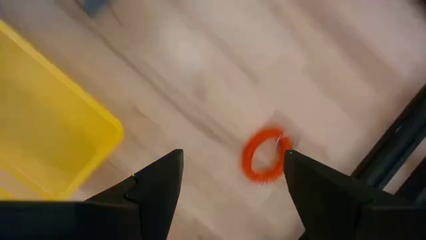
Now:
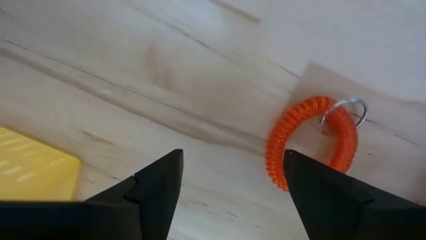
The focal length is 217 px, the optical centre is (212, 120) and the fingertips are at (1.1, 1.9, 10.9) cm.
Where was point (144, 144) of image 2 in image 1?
[170, 126]
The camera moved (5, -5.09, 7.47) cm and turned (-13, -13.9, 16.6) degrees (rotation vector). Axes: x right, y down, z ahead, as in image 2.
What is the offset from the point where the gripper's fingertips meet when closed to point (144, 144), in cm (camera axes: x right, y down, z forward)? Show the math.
Match in image 1: (170, 126)
Lens distortion: small
Corrected for the turn = (170, 126) rotated by (13, 13.9, -16.6) degrees = (219, 81)
Shift in x = 219 - 144 = 75 px
Pixels from centre = 219 - 212 = 7 px
Depth = (focal length * move right - pixels from centre * move ahead) / shift = (217 * 5 - 7 * 7.47) / 75 = (1085 - 52.29) / 75 = 1032.71 / 75 = 13.8 cm
Right of the camera = (x - centre x) * depth / focal length = (144 - 212) * 13.8 / 217 = -4.3 cm
Down from the camera = (y - centre y) * depth / focal length = (144 - 120) * 13.8 / 217 = 1.5 cm
Offset = (right, down, depth) - fingertips = (-4.3, 1.5, 13.8) - (1.1, 1.9, 10.9) = (-5.4, -0.4, 2.9) cm
Between the fingers? no
